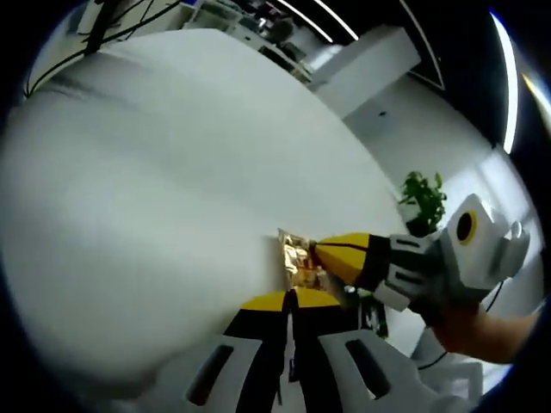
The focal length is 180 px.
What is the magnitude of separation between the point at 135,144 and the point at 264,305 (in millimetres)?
139

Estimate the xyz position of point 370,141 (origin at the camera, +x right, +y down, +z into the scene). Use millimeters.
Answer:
(1654, -1154, 2868)

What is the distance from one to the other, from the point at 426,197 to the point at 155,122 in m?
1.122

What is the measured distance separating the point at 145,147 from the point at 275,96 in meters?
0.338

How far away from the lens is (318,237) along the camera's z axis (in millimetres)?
196

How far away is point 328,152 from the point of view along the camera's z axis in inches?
15.30

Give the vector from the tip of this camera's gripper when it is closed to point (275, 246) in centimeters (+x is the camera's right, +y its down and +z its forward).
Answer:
(-0.1, -1.7, 2.2)

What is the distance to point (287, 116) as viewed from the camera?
13.33 inches

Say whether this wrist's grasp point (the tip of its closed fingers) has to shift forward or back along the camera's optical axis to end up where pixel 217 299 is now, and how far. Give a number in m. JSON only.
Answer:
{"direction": "back", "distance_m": 0.031}

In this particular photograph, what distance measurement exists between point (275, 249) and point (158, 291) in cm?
9.4

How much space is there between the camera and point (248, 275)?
116mm

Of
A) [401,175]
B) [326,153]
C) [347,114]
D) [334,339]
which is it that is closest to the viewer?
[334,339]

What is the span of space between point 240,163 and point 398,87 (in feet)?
13.683

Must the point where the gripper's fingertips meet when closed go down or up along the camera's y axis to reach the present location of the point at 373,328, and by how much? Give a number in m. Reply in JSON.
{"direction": "down", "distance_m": 0.107}

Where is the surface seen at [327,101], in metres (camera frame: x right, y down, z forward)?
(0.760, -1.638, 2.466)

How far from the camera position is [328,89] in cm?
229.3

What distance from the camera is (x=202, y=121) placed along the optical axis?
16.1cm

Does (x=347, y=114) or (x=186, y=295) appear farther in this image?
(x=347, y=114)

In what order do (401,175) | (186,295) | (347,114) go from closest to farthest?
(186,295), (401,175), (347,114)

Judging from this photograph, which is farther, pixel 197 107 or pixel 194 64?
pixel 194 64

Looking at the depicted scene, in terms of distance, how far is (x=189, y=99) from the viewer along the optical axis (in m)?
0.163

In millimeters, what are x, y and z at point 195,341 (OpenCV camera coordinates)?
(-45, 73, 70)

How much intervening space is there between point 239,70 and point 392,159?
2.910 m

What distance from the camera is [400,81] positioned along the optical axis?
251.3 centimetres

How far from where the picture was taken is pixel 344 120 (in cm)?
345.1

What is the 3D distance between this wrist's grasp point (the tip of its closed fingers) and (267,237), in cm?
3.3

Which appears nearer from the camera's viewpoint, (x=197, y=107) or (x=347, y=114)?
(x=197, y=107)
